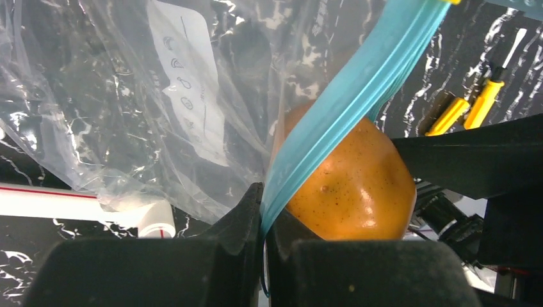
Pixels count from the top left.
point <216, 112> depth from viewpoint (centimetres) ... 26.3
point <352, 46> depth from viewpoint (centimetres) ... 27.3
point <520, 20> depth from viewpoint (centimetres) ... 33.5
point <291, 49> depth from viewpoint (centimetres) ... 25.1
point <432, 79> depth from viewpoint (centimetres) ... 34.2
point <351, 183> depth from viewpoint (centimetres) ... 11.3
